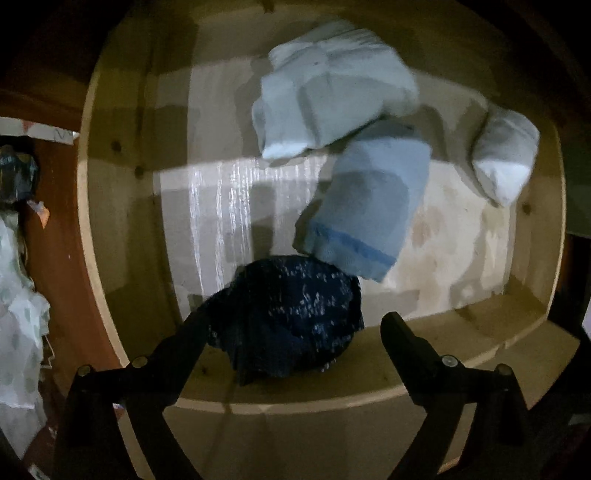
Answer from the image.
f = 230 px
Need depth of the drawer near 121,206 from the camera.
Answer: 108 mm
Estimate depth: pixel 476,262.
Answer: 160 mm
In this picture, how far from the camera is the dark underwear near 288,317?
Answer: 109 mm
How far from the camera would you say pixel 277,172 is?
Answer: 140 mm
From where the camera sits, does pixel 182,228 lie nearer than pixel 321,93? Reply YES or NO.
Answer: NO
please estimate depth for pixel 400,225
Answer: 115 mm
